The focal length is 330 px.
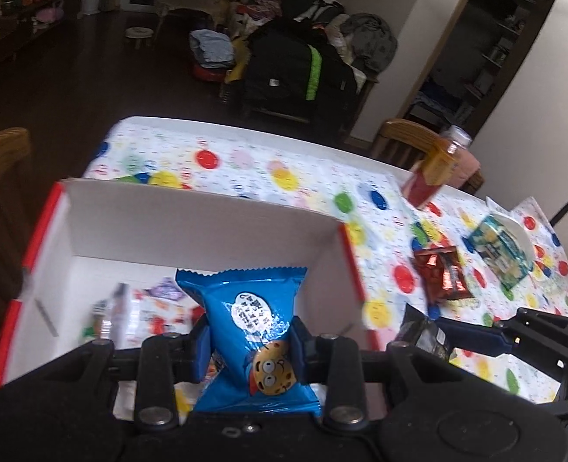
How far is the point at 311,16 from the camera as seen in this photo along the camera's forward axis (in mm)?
2502

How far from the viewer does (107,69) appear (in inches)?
79.89

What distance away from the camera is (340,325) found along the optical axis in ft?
0.97

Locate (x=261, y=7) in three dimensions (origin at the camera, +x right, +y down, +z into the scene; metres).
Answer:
(-0.206, -2.708, 3.252)

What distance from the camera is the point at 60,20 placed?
233.1 centimetres

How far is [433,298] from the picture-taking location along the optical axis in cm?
44.7

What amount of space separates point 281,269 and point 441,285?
381mm

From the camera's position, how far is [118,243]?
29.9 centimetres

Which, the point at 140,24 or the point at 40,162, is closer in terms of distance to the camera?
the point at 40,162

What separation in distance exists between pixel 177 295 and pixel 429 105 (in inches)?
144.49

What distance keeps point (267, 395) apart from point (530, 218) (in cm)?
102.1

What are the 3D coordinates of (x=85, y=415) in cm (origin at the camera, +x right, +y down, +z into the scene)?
(-4.0, 3.8, 5.0)

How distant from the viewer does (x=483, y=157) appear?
121.9 cm

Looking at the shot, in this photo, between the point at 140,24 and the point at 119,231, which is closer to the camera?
the point at 119,231

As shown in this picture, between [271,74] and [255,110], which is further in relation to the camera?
[255,110]

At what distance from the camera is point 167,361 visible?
0.08 meters

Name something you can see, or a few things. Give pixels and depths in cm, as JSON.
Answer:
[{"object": "dark red foil packet", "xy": [440, 274], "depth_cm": 45.3}, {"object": "polka-dot tablecloth", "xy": [259, 167], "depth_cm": 52.2}]

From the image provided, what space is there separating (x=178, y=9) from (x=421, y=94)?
9.084 feet
